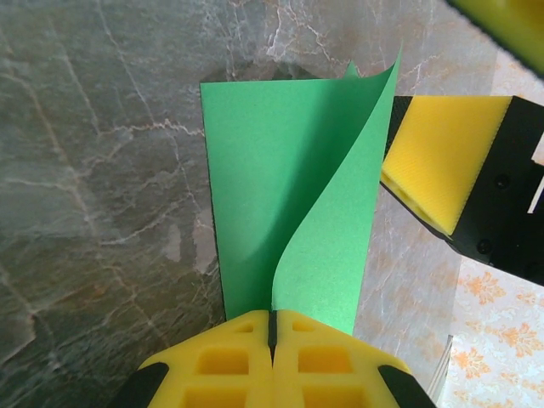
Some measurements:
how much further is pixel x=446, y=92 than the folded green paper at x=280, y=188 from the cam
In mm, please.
About 161 millimetres
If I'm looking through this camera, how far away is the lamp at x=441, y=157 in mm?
Not visible
